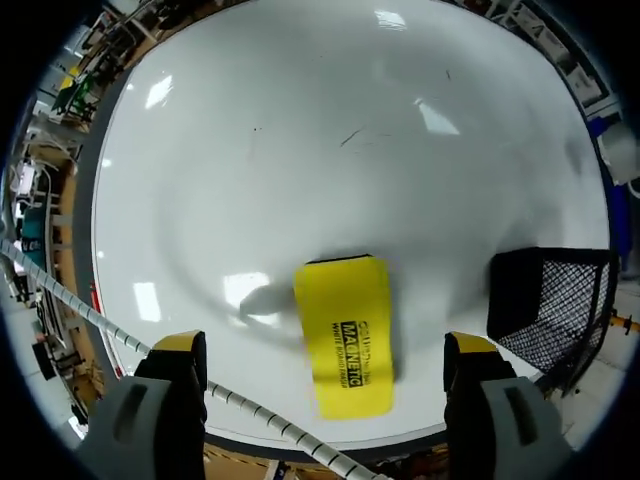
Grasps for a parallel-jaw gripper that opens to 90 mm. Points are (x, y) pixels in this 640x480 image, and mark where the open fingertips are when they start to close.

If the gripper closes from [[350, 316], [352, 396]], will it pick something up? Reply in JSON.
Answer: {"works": false, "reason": "too_narrow"}

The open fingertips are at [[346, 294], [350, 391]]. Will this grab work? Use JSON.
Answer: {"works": false, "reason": "too_narrow"}

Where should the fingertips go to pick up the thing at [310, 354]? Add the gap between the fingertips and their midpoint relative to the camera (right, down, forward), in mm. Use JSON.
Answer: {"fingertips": [[294, 345], [401, 332]], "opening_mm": 71, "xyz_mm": [15, 62, 125]}

